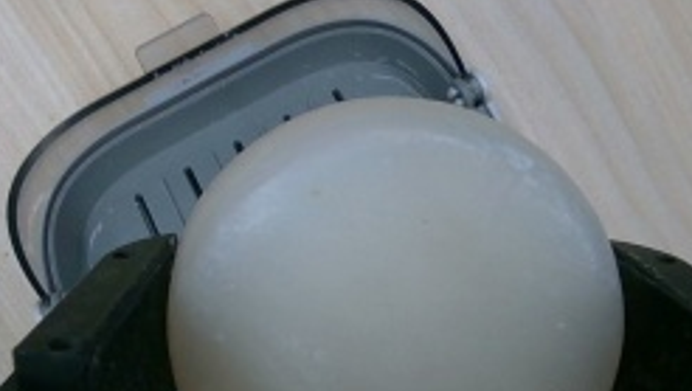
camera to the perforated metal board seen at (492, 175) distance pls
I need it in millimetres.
not in the image
Please tell me the depth of the surface at (673, 178) as seen from the camera. I need it in millimetres.
220
